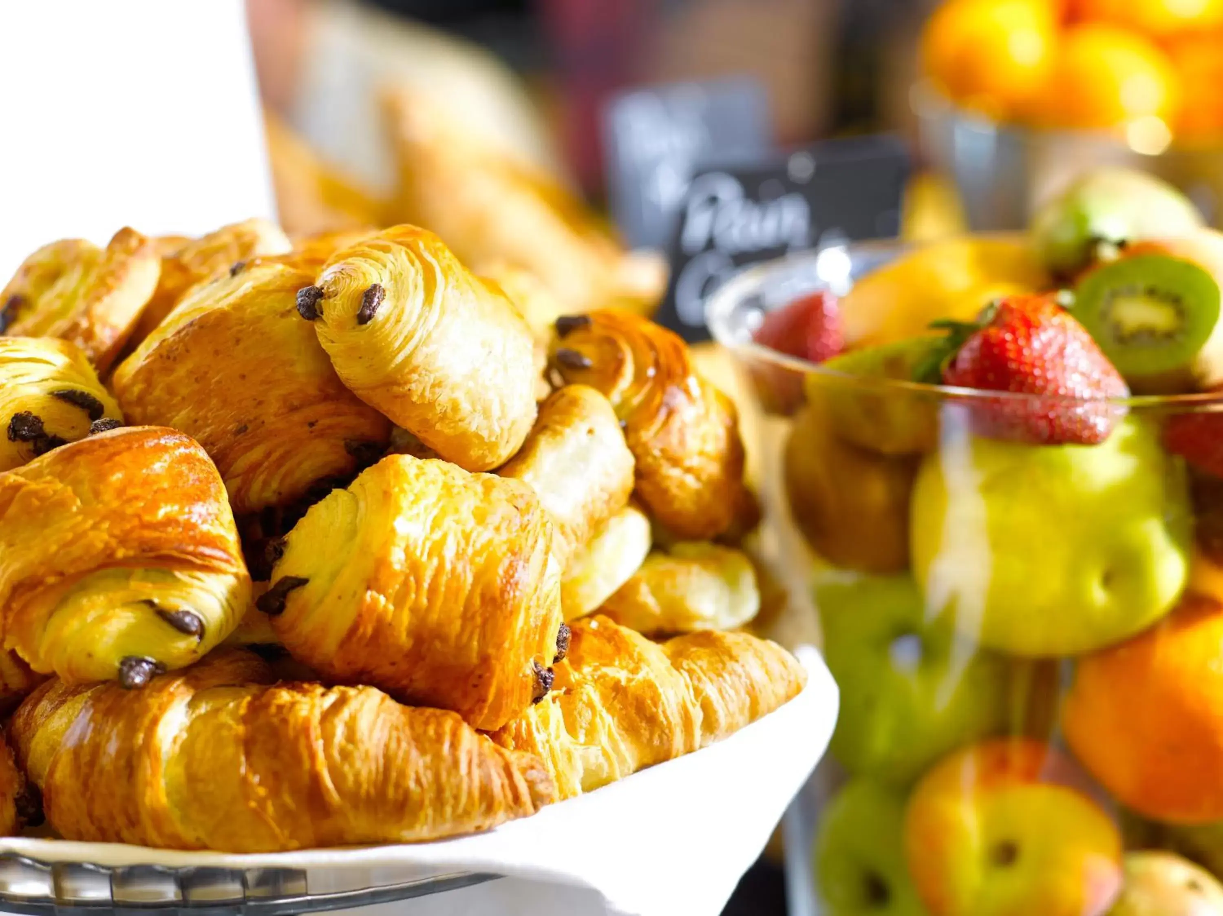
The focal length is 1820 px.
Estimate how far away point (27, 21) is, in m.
0.585
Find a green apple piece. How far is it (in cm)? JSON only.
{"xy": [1051, 538], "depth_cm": 46.8}
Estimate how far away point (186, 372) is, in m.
0.416
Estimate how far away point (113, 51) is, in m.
0.612
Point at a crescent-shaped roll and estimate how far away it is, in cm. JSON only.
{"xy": [261, 763], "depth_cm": 37.5}
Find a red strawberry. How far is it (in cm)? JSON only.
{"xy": [1037, 371], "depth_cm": 45.9}
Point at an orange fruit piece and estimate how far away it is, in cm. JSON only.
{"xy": [1107, 81], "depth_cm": 77.3}
